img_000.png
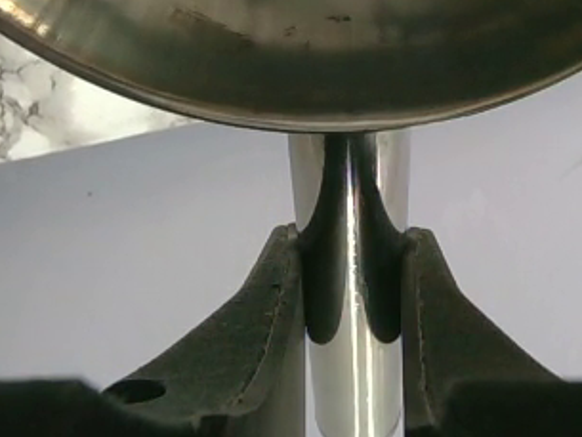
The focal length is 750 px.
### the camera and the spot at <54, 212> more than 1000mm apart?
no

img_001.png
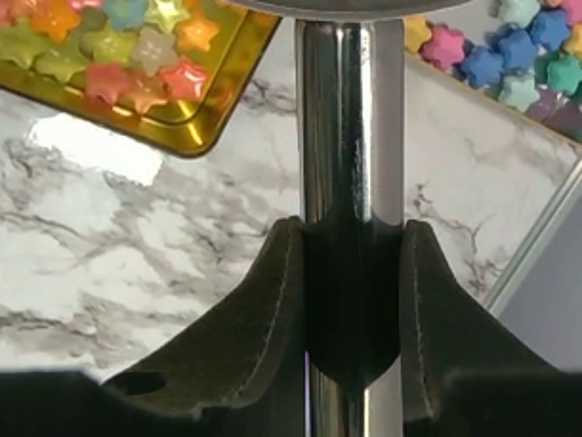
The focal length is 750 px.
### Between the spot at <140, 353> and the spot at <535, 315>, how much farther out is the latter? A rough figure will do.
74mm

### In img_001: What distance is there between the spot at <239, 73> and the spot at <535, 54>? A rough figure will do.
165mm

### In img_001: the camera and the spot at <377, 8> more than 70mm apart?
yes

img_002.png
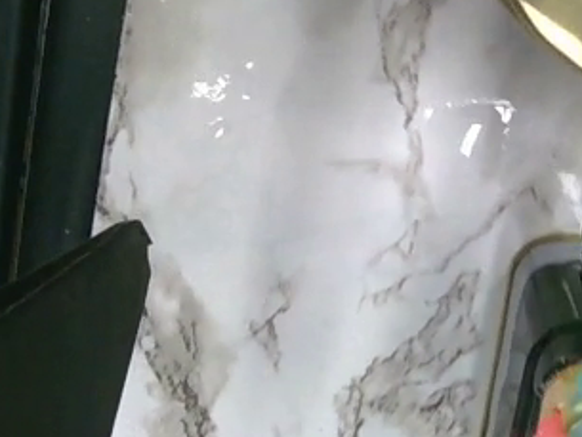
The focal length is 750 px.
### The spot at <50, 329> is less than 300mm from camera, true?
yes

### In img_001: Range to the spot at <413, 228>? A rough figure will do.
139mm

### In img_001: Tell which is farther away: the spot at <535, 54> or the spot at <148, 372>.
the spot at <535, 54>

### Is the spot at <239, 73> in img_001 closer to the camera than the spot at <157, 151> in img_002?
no

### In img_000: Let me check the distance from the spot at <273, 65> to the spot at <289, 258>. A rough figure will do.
34mm

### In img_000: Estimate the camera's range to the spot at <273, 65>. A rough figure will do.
101mm

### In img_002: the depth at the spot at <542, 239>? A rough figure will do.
213mm

